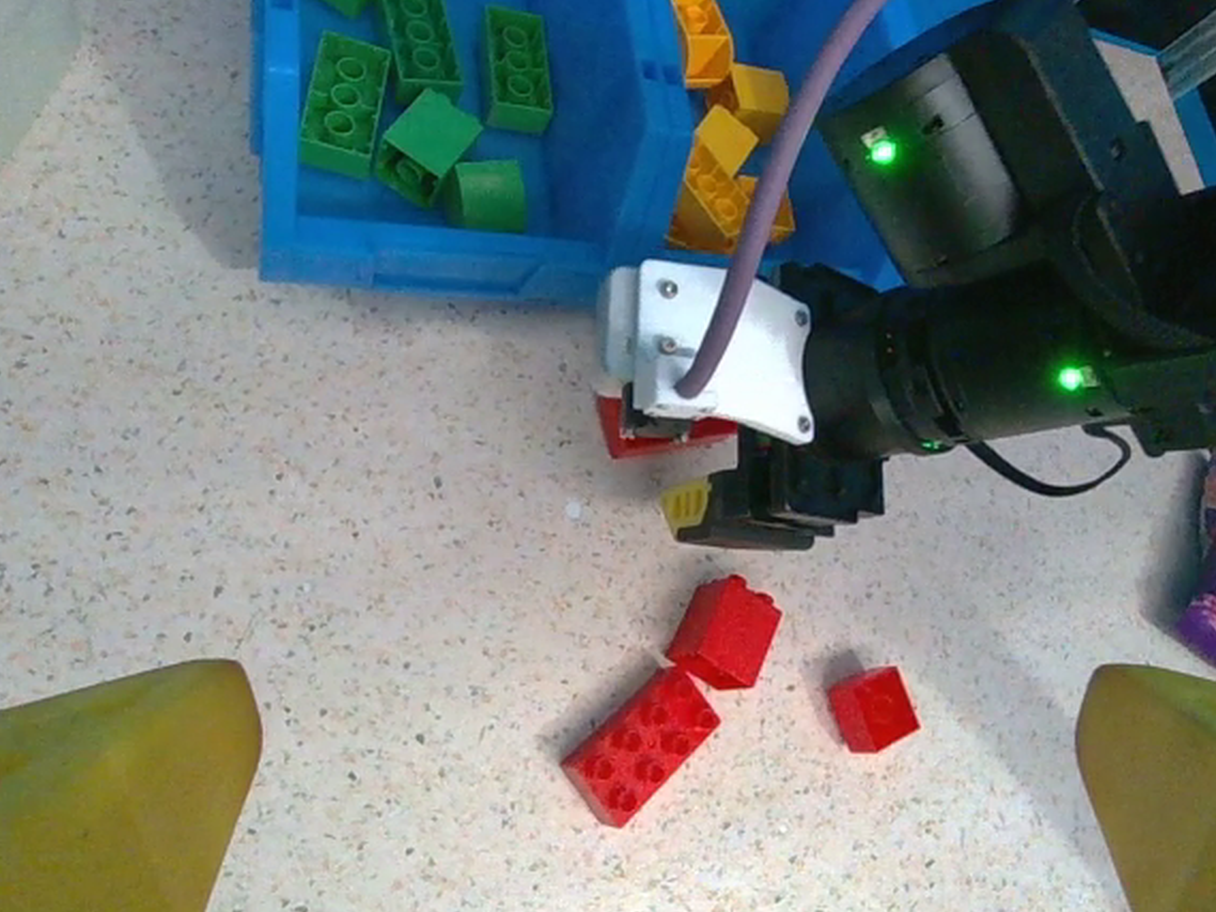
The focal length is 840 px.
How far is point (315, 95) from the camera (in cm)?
38.0
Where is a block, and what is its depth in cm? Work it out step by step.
Location: (640, 746)
Edges: (586, 799), (699, 694)
Size in pixels = √((699 - 586)² + (799 - 694)²) = 154 px
Physical size ≈ 6.4 cm
Depth = focal length × physical size / size in pixels = 840 × 6.4 / 154 = 34.9 cm
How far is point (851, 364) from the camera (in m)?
0.284
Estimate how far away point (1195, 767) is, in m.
0.074
